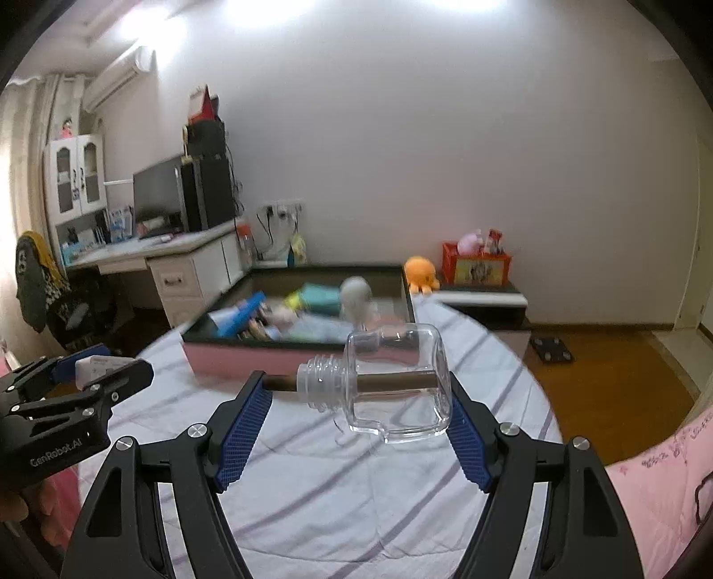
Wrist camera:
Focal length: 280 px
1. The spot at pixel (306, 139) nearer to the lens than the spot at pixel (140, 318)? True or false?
true
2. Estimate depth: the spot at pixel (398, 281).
Somewhere near 1.5ft.
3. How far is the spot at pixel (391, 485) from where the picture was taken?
It's about 0.6ft away.
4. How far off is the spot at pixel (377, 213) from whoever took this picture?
Depth: 4.5ft.
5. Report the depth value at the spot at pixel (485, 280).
Maybe 4.0ft.
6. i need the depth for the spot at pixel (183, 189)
Approximately 3.5ft.
